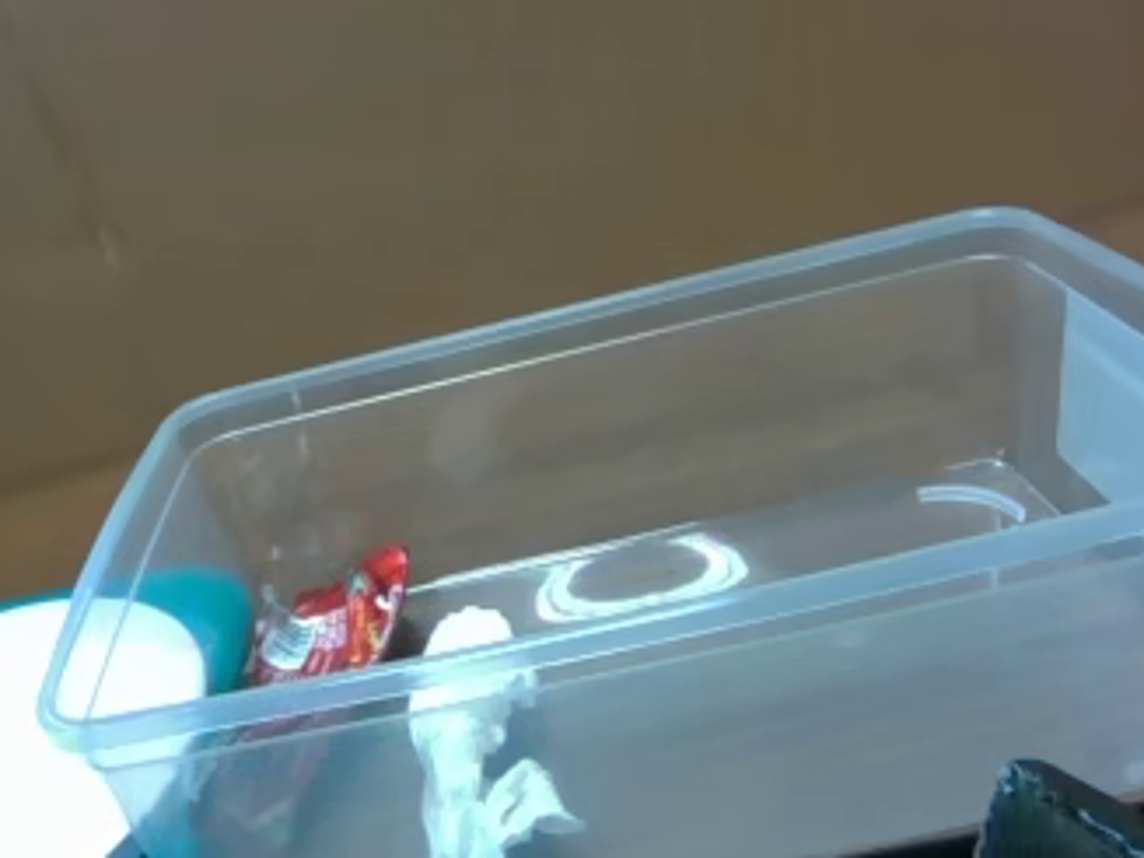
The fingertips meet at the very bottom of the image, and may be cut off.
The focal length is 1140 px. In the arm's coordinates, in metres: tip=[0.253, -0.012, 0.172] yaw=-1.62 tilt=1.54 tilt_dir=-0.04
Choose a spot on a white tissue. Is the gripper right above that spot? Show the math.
White tissue: pixel (484, 814)
Spot straight below the gripper: below the image
Offset right in the image ≈ -0.025 m
Offset up in the image ≈ 0.142 m
Image right, in the arm's axes = (cos(yaw), sin(yaw)) = (cos(-1.62), sin(-1.62)) = (-0.049, -0.999)
Image up, in the arm's axes = (-sin(yaw), cos(yaw)) = (0.999, -0.049)
Move = offset right × image right + offset up × image up = -0.025 × (-0.049, -0.999) + 0.142 × (0.999, -0.049) = (0.143, 0.018) m
New position = tip + move = (0.253, -0.012) + (0.143, 0.018) = (0.396, 0.006) m
Distance to move = √(0.143² + 0.018²) = 0.144 m
Lined up (within 0.02 m)? 0.144 ≥ 0.02, so no
